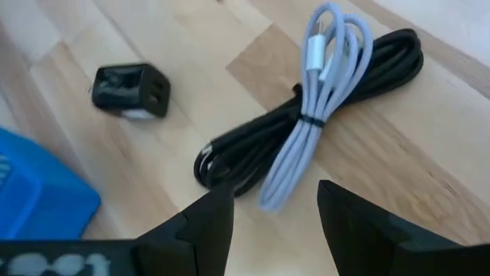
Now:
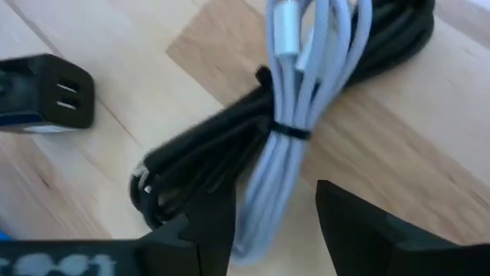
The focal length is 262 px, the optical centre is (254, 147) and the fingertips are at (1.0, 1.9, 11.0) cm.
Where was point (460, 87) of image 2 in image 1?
[442, 108]
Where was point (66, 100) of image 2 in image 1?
[154, 95]
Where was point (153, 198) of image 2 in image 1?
[211, 173]
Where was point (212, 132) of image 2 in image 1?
[257, 128]
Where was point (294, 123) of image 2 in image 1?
[314, 115]
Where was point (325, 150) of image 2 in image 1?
[339, 148]
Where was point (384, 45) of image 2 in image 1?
[385, 73]
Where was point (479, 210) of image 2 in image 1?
[450, 197]
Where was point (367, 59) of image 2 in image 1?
[372, 81]
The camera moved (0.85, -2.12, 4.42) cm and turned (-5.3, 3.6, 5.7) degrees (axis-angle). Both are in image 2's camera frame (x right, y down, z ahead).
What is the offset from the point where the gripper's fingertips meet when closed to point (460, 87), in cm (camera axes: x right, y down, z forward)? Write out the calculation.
Match in image 1: (442, 108)
Lens distortion: small
Corrected for the turn = (442, 108) rotated by (5.3, -3.6, -5.7) degrees = (416, 68)
Shift in x = 416 - 460 = -44 px
Pixels from centre = 416 - 254 = 162 px
Depth = (focal length * move right - pixels from centre * move ahead) / shift = (262 * 0.85 - 162 * 4.42) / (-44) = (222.7 - 716.04) / (-44) = -493.34 / (-44) = 11.2 cm
Right of the camera = (x - centre x) * depth / focal length = (460 - 254) * 11.2 / 262 = 8.8 cm
Down from the camera = (y - centre y) * depth / focal length = (87 - 147) * 11.2 / 262 = -2.6 cm
From the fingertips = (right, down, depth) - fingertips = (8.8, -2.6, 11.2) - (1.0, 1.9, 11.0) = (7.8, -4.5, 0.2) cm
Between the fingers? no
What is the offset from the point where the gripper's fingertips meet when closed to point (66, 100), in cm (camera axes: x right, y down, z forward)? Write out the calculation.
Match in image 1: (154, 95)
Lens distortion: small
Corrected for the turn = (154, 95) rotated by (5.3, -3.6, -5.7) degrees = (126, 79)
Shift in x = 126 - 66 = 60 px
Pixels from centre = 126 - 254 = -128 px
Depth = (focal length * move right - pixels from centre * move ahead) / shift = (262 * 0.85 - (-128) * 4.42) / 60 = (222.7 - (-565.76)) / 60 = 788.46 / 60 = 13.1 cm
Right of the camera = (x - centre x) * depth / focal length = (66 - 254) * 13.1 / 262 = -9.4 cm
Down from the camera = (y - centre y) * depth / focal length = (100 - 147) * 13.1 / 262 = -2.3 cm
From the fingertips = (right, down, depth) - fingertips = (-9.4, -2.3, 13.1) - (1.0, 1.9, 11.0) = (-10.4, -4.2, 2.1) cm
Between the fingers? no
